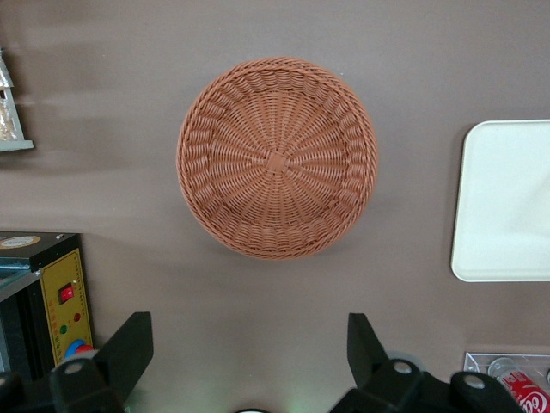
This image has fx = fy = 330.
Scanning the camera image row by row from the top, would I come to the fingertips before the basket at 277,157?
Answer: no
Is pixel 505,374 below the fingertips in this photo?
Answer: yes
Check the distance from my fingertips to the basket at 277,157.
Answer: 38.6cm
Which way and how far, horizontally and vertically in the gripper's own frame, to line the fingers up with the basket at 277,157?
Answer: right 1.4cm, up 7.4cm
